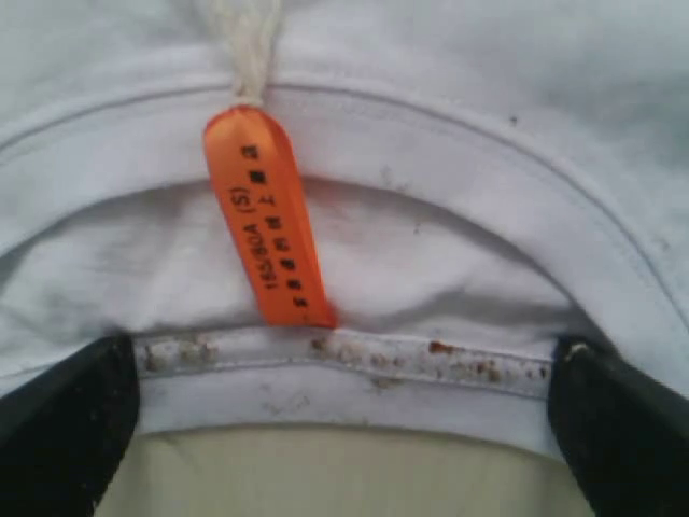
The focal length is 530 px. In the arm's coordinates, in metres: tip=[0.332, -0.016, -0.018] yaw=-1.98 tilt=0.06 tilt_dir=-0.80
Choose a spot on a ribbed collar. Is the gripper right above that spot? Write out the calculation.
Ribbed collar: at (345, 371)
Where the gripper would land: (349, 376)
Offset right in the image ≈ -0.001 m
Offset up in the image ≈ 0.004 m
Image right, in the arm's axes = (cos(yaw), sin(yaw)) = (cos(-1.98), sin(-1.98)) = (-0.398, -0.917)
Image up, in the arm's axes = (-sin(yaw), cos(yaw)) = (0.917, -0.398)
Move = offset right · image right + offset up · image up = -0.001 · (-0.398, -0.917) + 0.004 · (0.917, -0.398) = (0.004, -0.001) m
Goal = tip + move = (0.332, -0.016) + (0.004, -0.001) = (0.336, -0.017) m
Length of the move = √(0.004² + (-0.001)²) = 0.004 m
Lined up (within 0.02 m)? 0.004 < 0.02, so yes
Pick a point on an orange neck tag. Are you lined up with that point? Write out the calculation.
Orange neck tag: at (269, 226)
Where the gripper would land: (349, 376)
Offset right in the image ≈ -0.014 m
Offset up in the image ≈ 0.041 m
Image right, in the arm's axes = (cos(yaw), sin(yaw)) = (cos(-1.98), sin(-1.98)) = (-0.398, -0.917)
Image up, in the arm's axes = (-sin(yaw), cos(yaw)) = (0.917, -0.398)
Move = offset right · image right + offset up · image up = -0.014 · (-0.398, -0.917) + 0.041 · (0.917, -0.398) = (0.043, -0.003) m
Goal = tip + move = (0.332, -0.016) + (0.043, -0.003) = (0.375, -0.019) m
Length of the move = √(0.043² + (-0.003)²) = 0.043 m
Lined up (within 0.02 m)? 0.043 ≥ 0.02, so no
